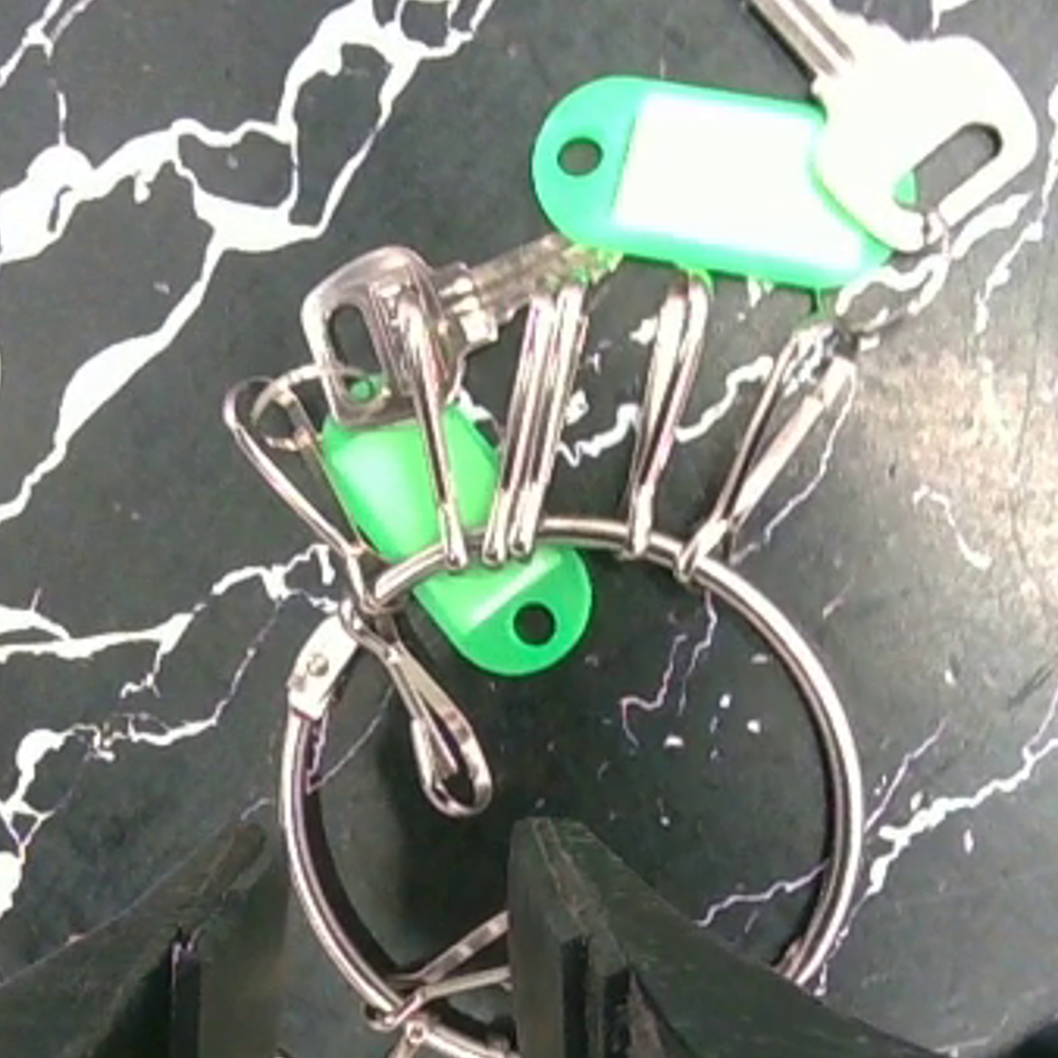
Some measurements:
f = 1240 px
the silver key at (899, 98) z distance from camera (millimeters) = 153
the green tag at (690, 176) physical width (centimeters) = 2
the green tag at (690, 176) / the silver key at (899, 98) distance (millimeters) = 27
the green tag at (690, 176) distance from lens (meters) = 0.16
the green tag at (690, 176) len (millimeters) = 39
